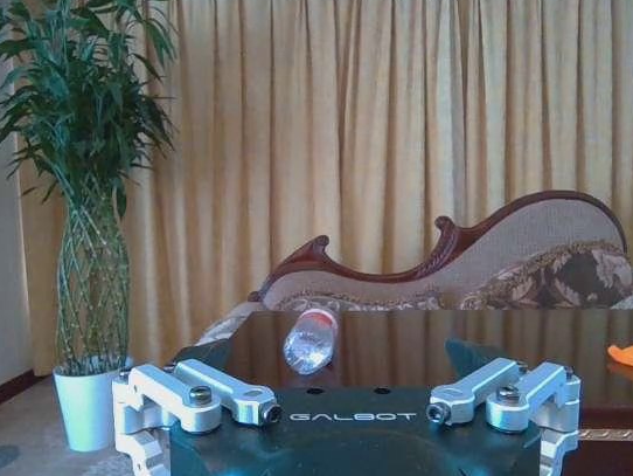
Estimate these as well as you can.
What's the depth to the spot at pixel column 65, row 323? 2.00 meters or so.
The spot at pixel column 369, row 194 or the spot at pixel column 21, row 110, farther from camera? the spot at pixel column 369, row 194
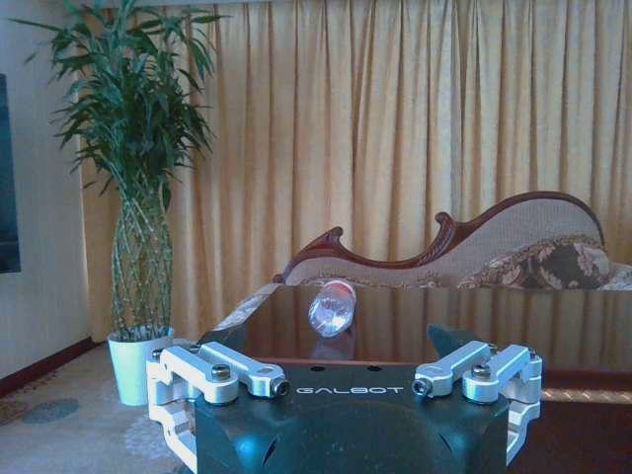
What's the depth to the spot at pixel column 450, row 161? 2.48 meters or so.
The spot at pixel column 589, row 280 or the spot at pixel column 59, row 172, farther from camera? the spot at pixel column 59, row 172
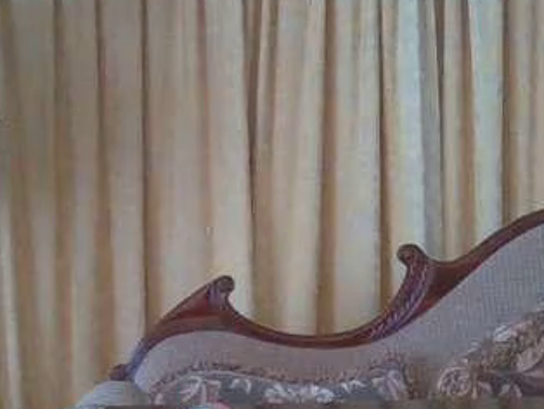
What's the depth to the spot at pixel column 77, row 236? 2.53 meters or so.
